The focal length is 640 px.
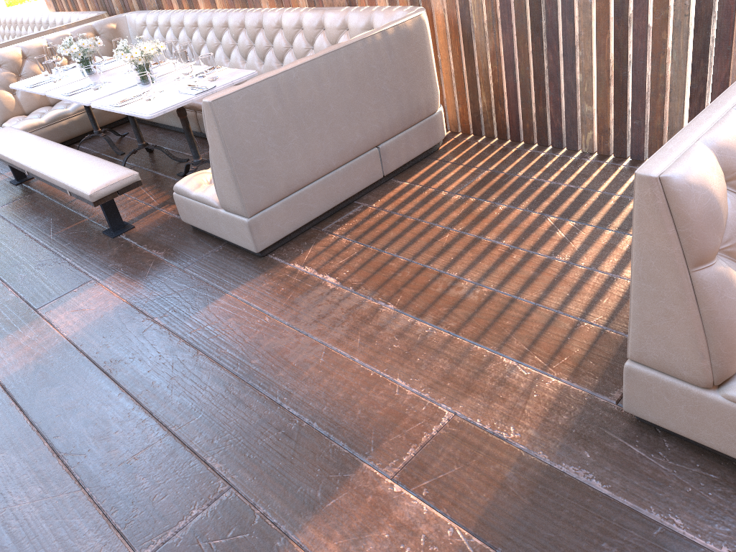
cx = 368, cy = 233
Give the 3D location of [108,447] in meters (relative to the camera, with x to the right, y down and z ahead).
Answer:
(-0.93, 0.77, 2.28)

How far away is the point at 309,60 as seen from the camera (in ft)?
10.5

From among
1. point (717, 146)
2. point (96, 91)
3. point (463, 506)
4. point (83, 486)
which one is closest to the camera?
point (717, 146)

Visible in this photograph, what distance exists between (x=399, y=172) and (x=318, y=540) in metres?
2.43

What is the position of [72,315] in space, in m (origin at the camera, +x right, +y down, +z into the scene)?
(-1.45, 0.41, 3.13)

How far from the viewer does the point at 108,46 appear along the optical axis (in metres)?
6.29

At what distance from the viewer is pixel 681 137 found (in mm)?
1648

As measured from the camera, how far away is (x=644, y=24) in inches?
122

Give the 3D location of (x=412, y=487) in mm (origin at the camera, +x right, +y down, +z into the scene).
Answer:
(134, 758, 1894)

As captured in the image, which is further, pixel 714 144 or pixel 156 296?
pixel 156 296

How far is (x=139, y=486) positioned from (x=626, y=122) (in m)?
2.87

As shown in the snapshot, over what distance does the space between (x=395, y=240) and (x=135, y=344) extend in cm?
131

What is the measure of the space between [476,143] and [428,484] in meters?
2.60

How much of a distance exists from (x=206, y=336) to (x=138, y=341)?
0.33 m

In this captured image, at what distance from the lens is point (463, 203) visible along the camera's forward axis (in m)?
3.40

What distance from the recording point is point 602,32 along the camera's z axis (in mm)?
3254

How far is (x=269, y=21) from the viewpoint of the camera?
15.7ft

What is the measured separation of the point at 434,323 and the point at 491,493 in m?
0.82

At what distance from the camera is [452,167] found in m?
3.82

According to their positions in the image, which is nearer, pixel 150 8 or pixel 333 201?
pixel 333 201

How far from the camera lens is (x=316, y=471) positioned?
2015 millimetres

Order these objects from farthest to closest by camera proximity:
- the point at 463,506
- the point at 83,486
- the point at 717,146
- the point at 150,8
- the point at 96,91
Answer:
1. the point at 150,8
2. the point at 96,91
3. the point at 83,486
4. the point at 463,506
5. the point at 717,146
